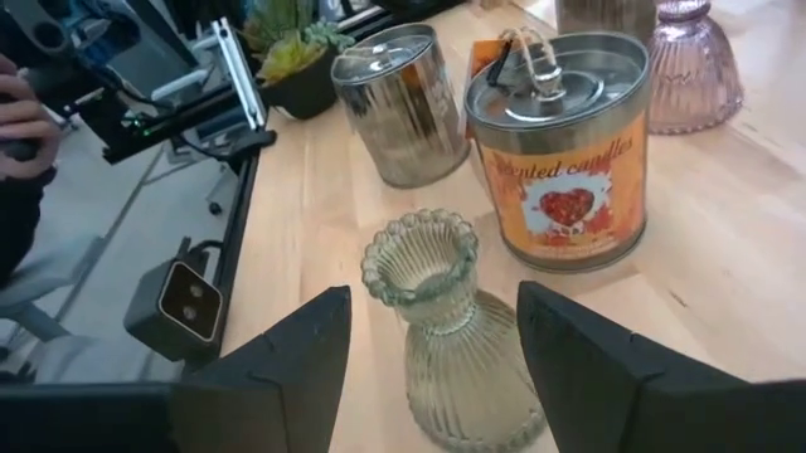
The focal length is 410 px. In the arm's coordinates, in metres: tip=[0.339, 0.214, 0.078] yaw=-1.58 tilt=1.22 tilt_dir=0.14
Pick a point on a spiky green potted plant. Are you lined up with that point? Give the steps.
Spiky green potted plant: pixel (295, 68)
Going straight down, the gripper lands at: (489, 390)
Offset right in the image ~ -0.139 m
Offset up in the image ~ 0.351 m
Image right, in the arm's axes = (cos(yaw), sin(yaw)) = (cos(-1.58), sin(-1.58)) = (-0.009, -1.000)
Image up, in the arm's axes = (-sin(yaw), cos(yaw)) = (1.000, -0.009)
Move = offset right * image right + offset up * image up = -0.139 * (-0.009, -1.000) + 0.351 * (1.000, -0.009) = (0.352, 0.136) m
Goal = tip + move = (0.339, 0.214) + (0.352, 0.136) = (0.691, 0.350) m
Distance to move = sqrt(0.352**2 + 0.136**2) = 0.377 m
Lined up (within 0.02 m)? 0.377 >= 0.02, so no
